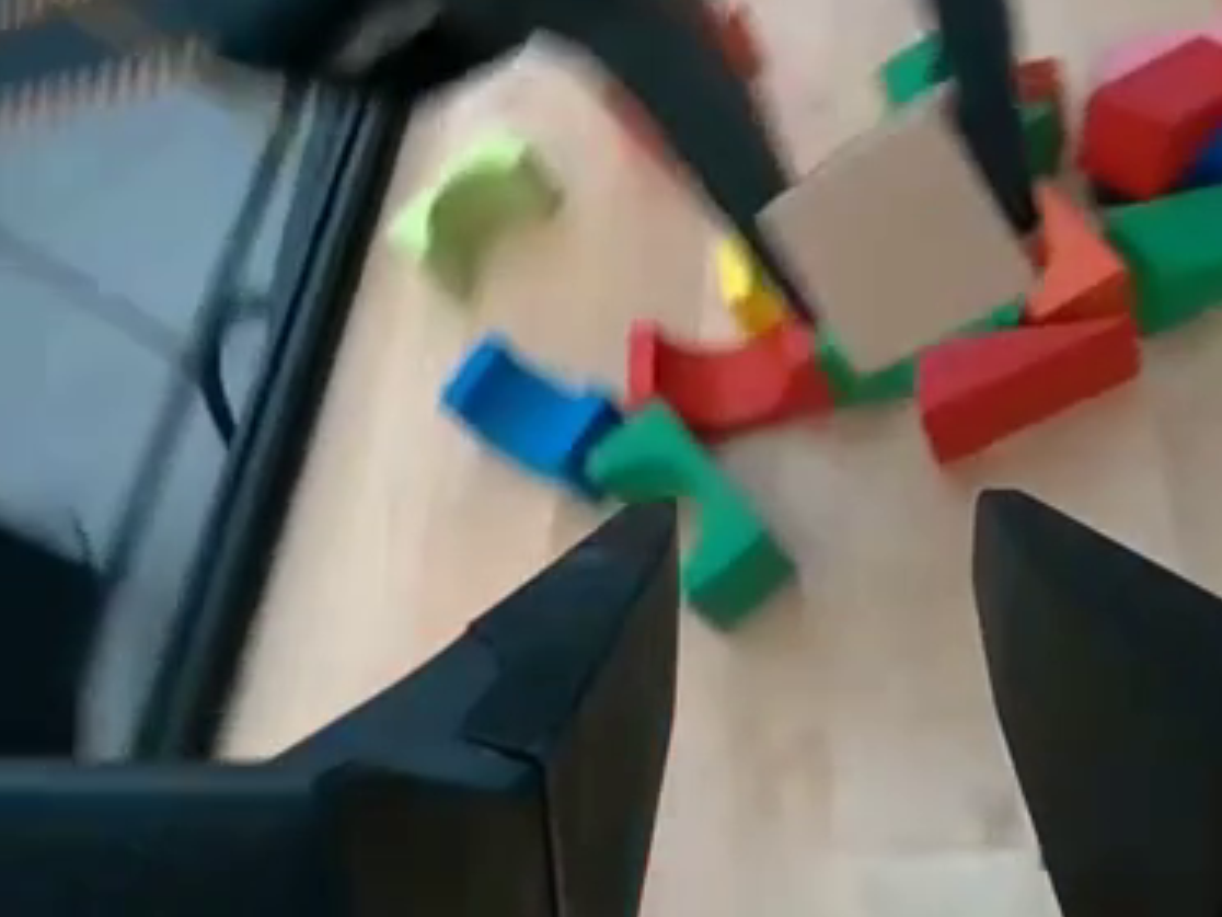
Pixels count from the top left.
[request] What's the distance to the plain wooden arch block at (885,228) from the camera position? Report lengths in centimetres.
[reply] It's roughly 15.2 cm from the lens.
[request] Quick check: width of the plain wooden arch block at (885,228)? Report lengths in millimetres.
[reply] I'd say 29 mm.
